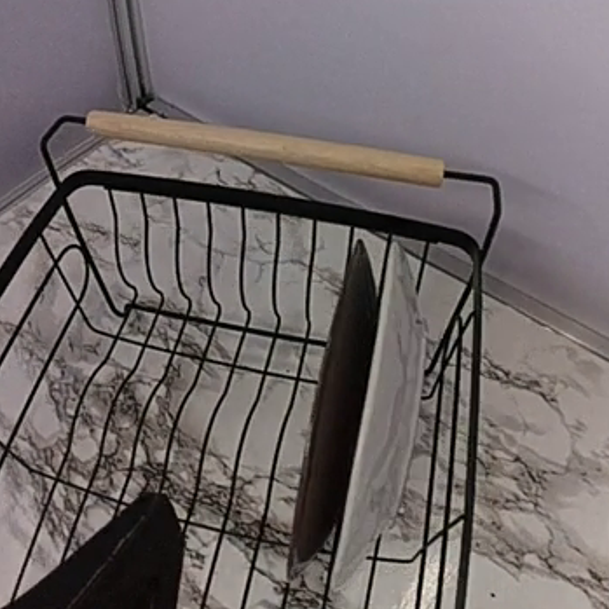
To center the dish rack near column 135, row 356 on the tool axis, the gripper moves 22.0 cm left and 23.0 cm down.
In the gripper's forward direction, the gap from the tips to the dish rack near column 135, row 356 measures 31.8 cm.
